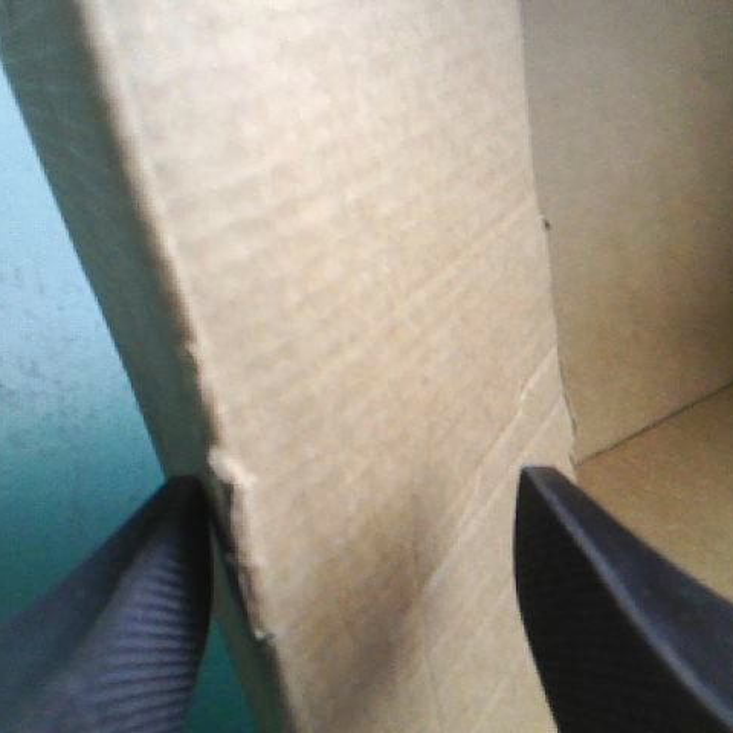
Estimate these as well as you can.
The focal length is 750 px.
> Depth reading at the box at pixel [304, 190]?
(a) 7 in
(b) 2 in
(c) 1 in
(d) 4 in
(d)
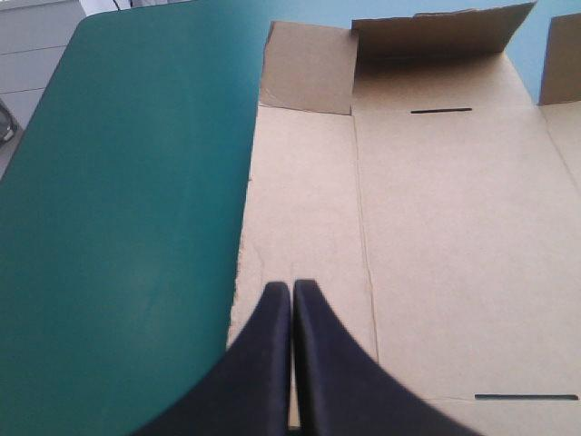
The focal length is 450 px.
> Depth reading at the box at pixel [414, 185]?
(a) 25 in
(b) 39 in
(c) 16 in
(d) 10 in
(c)
